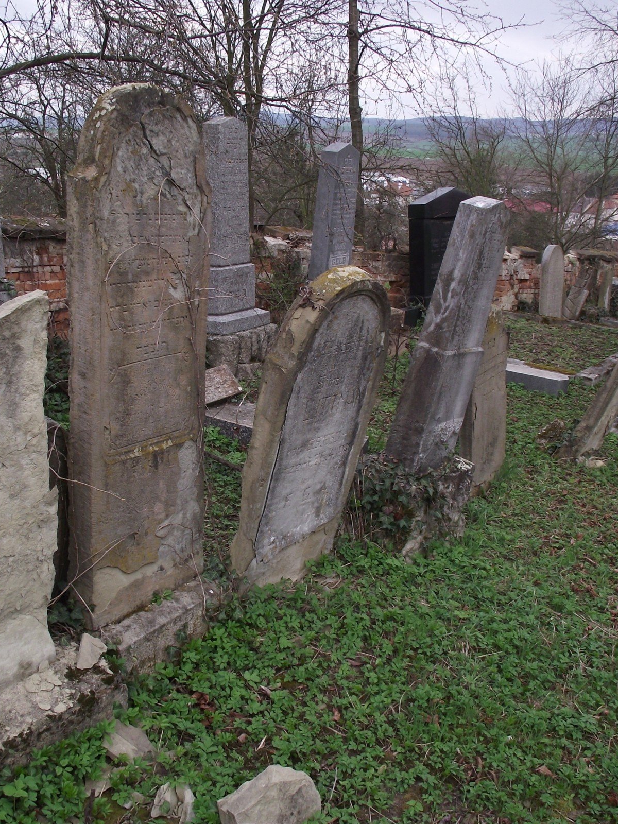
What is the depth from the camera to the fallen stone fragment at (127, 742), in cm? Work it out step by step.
Edges: (102, 744), (152, 744)
Physical size across the view ≈ 19.6 cm
Apparent size = 152 - 102 = 50 px
Focal length ≈ 670 px
Distance from the camera = focal length · physical size / apparent size = 670 · 19.6 / 50 = 262.6 cm
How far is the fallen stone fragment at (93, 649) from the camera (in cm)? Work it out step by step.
Edges: (88, 633), (79, 669)
Physical size across the view ≈ 15.4 cm
Apparent size = √((88 - 79)² + (669 - 633)²) = 37 px
Distance from the camera = focal length · physical size / apparent size = 670 · 15.4 / 37 = 278.9 cm
